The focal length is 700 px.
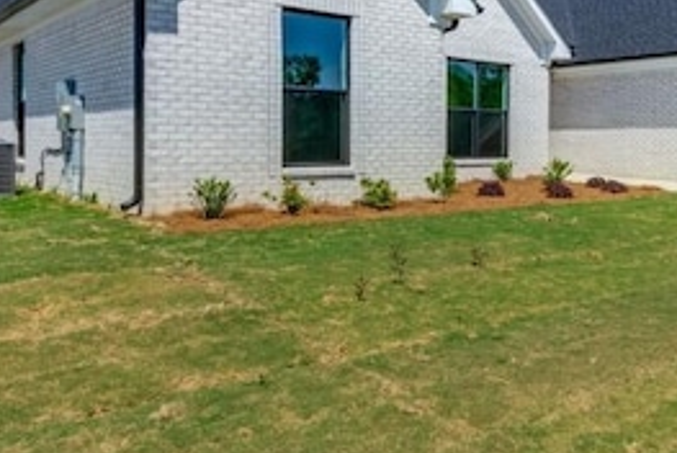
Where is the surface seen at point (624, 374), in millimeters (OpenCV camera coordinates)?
(1904, 991, 4544)

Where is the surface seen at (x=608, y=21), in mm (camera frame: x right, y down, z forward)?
(7707, -5879, 18582)

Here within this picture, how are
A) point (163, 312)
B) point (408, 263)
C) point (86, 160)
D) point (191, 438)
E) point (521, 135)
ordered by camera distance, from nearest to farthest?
point (191, 438) < point (163, 312) < point (408, 263) < point (86, 160) < point (521, 135)

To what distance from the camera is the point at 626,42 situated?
1723 cm

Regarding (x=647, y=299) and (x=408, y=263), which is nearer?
(x=647, y=299)

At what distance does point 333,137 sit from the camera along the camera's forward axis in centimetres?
1154

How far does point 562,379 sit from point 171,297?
3.46m

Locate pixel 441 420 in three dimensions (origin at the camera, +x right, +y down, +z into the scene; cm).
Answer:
(60, 106, 405)

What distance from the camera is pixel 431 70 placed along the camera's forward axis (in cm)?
1219

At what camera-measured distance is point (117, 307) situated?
20.6ft

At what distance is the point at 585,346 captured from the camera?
5.11 metres

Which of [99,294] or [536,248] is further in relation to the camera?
[536,248]

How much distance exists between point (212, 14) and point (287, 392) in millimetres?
7222

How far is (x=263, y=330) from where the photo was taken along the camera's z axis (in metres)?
5.66

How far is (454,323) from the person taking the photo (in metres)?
5.73

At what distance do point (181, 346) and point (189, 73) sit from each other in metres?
5.86

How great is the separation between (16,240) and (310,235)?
3.14 meters

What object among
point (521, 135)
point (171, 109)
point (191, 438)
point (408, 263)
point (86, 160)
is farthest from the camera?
point (521, 135)

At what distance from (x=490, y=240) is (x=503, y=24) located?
8.44 meters

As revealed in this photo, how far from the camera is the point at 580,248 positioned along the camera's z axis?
8.30 metres

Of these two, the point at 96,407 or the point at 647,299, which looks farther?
the point at 647,299

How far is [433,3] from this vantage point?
12.0m

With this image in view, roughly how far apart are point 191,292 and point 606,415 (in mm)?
3876
